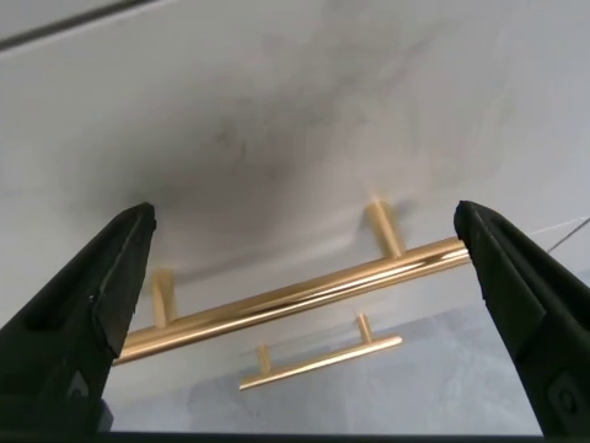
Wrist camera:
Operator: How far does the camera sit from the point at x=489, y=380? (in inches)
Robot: 21.9in, roughly.
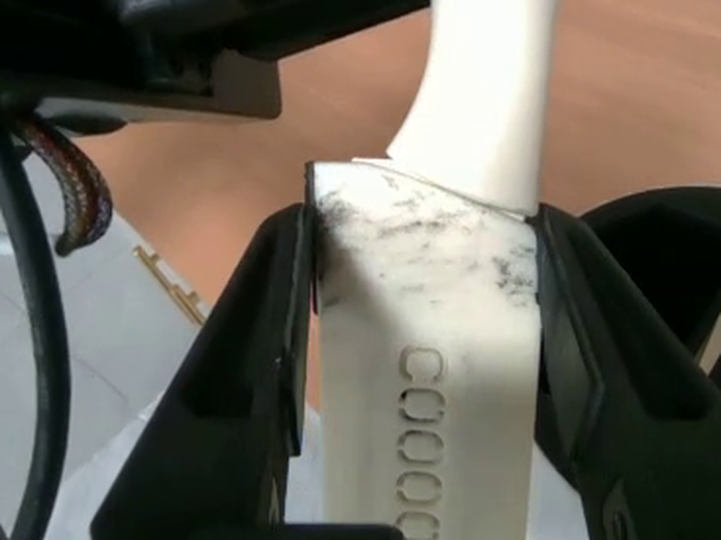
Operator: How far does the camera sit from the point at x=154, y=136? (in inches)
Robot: 28.2in, roughly.
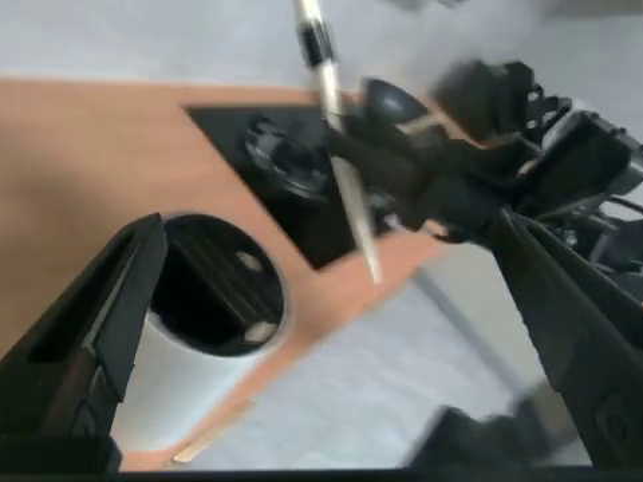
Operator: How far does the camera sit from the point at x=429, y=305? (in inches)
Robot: 98.1in, roughly.
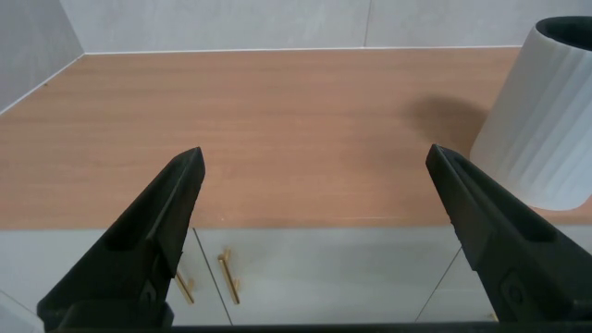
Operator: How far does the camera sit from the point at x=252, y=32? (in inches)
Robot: 30.7in, roughly.
